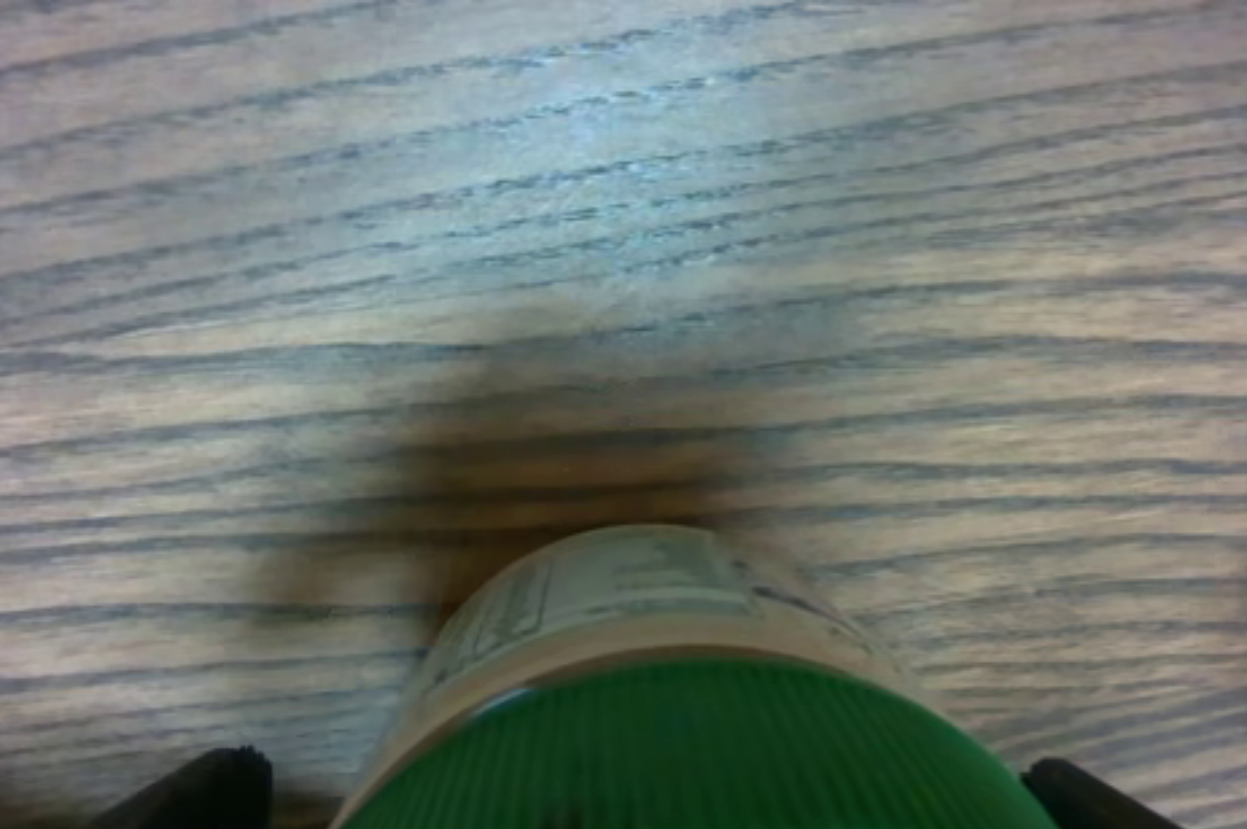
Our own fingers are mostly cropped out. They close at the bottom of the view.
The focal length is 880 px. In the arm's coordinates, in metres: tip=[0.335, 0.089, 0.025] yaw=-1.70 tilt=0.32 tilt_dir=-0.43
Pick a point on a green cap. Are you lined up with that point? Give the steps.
Green cap: pixel (693, 811)
Where the gripper would land: (625, 690)
Gap right in the picture ≈ -0.002 m
Gap up in the picture ≈ 0.024 m (measured in the arm's xy plane; from this camera angle, the point appears below the landing spot)
Picture right, in the arm's axes = (cos(yaw), sin(yaw)) = (cos(-1.70), sin(-1.70)) = (-0.129, -0.992)
Picture up, in the arm's axes = (-sin(yaw), cos(yaw)) = (0.992, -0.129)
Move = gap right · picture right + gap up · picture up = -0.002 · (-0.129, -0.992) + 0.024 · (0.992, -0.129) = (0.024, -0.001) m
Target = tip + move = (0.335, 0.089) + (0.024, -0.001) = (0.359, 0.088) m
Length of the move = √(0.024² + (-0.001)²) = 0.024 m
Lined up (within 0.02 m)? 0.024 ≥ 0.02, so no
